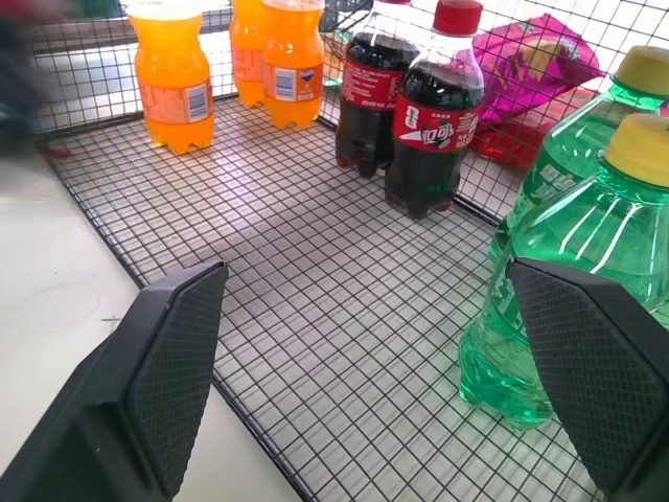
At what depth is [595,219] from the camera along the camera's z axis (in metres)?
0.150

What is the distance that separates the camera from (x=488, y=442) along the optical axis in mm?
220

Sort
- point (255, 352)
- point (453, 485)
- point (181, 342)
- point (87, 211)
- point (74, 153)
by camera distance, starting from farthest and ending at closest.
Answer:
point (74, 153) > point (87, 211) > point (255, 352) > point (453, 485) > point (181, 342)

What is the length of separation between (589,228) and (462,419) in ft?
0.428

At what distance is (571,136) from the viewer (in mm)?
242

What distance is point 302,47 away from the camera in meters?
0.393

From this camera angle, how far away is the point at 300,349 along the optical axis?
0.820 ft

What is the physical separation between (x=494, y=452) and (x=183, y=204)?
282 mm

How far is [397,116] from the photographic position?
0.305 metres

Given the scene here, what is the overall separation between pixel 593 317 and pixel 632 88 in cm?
20.4

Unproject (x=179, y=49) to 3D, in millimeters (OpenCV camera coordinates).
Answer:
(-124, -163, 335)

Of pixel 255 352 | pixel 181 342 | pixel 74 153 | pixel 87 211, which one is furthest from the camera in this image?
pixel 74 153

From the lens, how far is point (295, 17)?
0.373m

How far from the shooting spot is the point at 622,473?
0.065 meters

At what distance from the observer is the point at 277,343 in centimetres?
25.1

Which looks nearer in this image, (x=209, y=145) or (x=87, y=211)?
(x=87, y=211)

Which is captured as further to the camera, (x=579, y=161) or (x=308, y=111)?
(x=308, y=111)

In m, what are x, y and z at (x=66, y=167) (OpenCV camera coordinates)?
(-0.232, -0.071, 0.359)

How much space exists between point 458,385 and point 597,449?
182 mm

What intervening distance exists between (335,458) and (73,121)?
1.345 feet

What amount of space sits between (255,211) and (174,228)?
2.59 inches

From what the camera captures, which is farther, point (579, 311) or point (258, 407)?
point (258, 407)

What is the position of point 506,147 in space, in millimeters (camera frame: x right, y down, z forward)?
(184, -106, 432)
